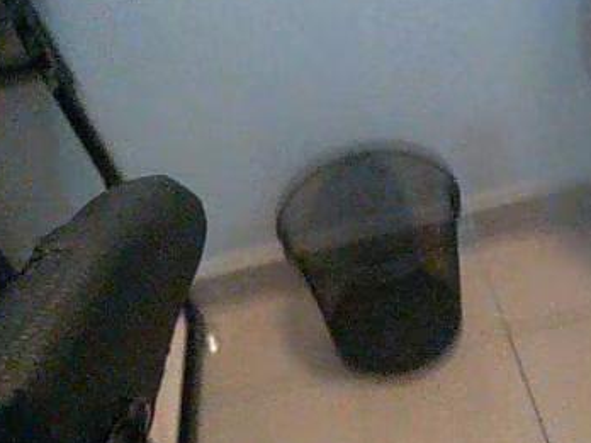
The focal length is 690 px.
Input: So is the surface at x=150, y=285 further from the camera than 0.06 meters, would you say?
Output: Yes
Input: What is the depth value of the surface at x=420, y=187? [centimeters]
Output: 106.7 centimeters
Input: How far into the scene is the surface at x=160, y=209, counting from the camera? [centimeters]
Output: 9.2 centimeters
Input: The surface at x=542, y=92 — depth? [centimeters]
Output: 97.3 centimeters
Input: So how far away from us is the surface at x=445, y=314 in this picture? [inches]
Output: 39.1 inches
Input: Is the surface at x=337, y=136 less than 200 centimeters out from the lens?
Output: Yes
